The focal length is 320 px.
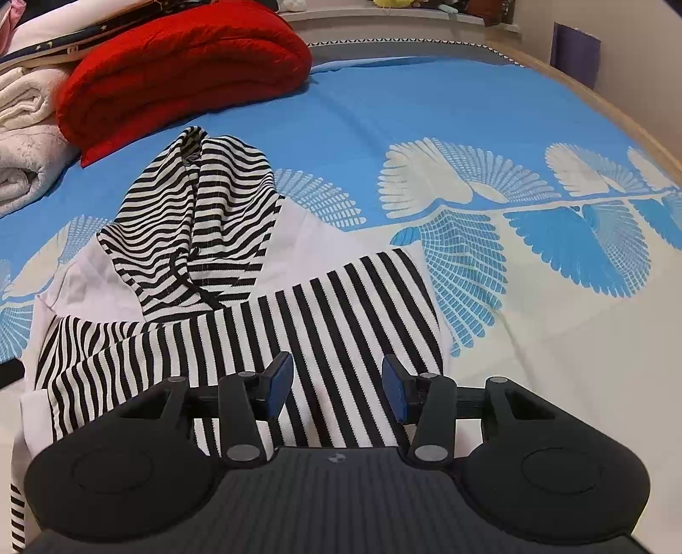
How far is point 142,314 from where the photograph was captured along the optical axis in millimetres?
287

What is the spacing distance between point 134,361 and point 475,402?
266 millimetres

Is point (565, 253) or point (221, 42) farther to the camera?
point (221, 42)

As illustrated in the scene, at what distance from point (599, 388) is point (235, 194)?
17.63 inches

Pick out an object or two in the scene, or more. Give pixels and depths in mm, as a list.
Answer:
- blue bedspread (426,107): 527 mm

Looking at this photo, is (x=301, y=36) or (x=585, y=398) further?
(x=301, y=36)

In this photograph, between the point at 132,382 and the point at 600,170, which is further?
the point at 600,170

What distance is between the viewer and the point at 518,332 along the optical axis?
25.2 cm

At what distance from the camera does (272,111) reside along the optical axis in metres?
0.554

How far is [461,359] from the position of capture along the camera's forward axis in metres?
0.245

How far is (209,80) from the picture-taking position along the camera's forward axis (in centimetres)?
51.6

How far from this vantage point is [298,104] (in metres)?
0.562

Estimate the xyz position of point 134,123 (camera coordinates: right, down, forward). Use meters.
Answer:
(-0.449, -0.357, 0.529)

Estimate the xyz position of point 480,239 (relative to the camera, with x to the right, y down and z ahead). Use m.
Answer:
(0.152, -0.051, 0.318)

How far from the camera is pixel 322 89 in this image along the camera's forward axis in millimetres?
600

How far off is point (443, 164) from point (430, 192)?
76mm

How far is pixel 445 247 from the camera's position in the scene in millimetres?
318

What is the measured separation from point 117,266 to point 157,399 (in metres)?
0.307
